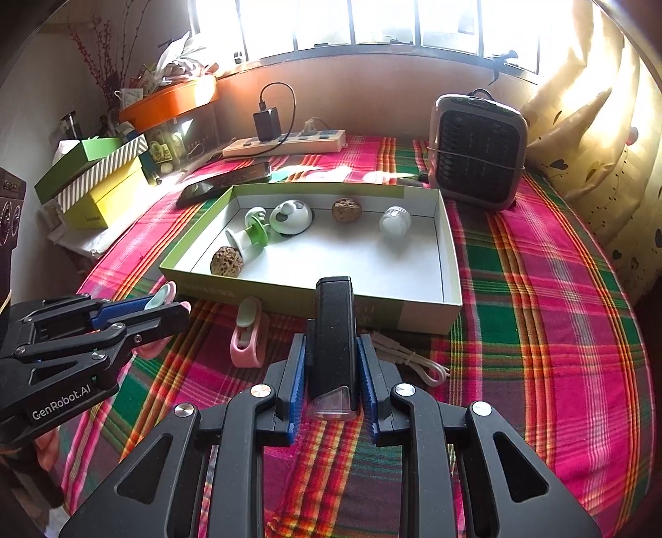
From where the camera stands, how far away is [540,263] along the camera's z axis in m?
0.199

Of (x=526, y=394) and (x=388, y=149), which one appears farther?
(x=388, y=149)

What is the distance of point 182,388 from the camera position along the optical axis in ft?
0.496

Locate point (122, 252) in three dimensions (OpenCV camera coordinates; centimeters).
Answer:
(-30.9, -3.7, 28.7)

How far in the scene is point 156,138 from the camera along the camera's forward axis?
0.457 m

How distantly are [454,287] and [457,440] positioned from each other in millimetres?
112

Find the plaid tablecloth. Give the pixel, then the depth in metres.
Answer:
(538, 331), 0.151 metres

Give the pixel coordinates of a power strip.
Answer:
(286,142)

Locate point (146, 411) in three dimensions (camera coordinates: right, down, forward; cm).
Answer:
(-13.8, 10.2, 13.6)

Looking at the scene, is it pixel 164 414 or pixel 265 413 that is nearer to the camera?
pixel 265 413

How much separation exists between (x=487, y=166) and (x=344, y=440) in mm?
290

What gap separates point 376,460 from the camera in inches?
4.51

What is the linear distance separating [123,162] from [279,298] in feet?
1.515

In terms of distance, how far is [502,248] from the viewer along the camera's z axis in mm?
217

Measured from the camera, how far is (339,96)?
18.47 inches

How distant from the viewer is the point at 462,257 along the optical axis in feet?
0.704

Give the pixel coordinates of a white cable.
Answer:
(413, 355)

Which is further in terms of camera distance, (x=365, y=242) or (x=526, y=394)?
(x=365, y=242)

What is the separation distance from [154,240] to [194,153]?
0.373 metres

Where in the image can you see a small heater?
(475,152)

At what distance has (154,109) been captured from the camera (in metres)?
0.380
